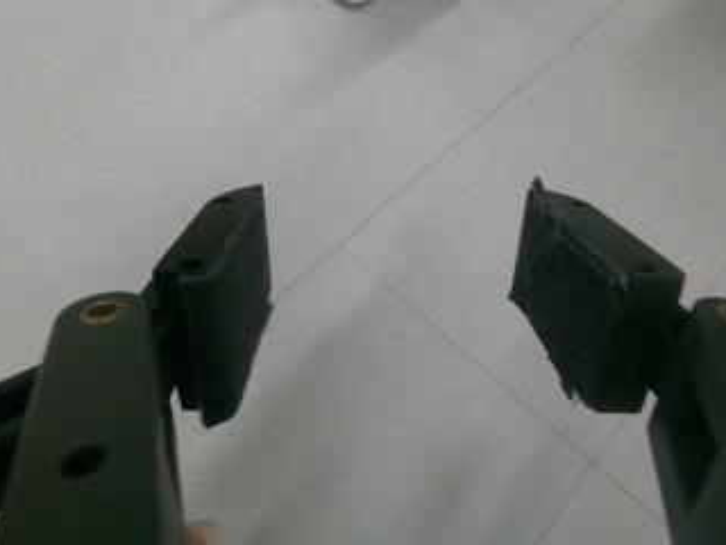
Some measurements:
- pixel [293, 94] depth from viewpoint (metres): 0.185
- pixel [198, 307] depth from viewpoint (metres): 0.077
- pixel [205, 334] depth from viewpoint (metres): 0.080
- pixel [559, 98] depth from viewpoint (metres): 0.186
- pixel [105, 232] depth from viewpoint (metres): 0.155
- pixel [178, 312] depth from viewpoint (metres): 0.079
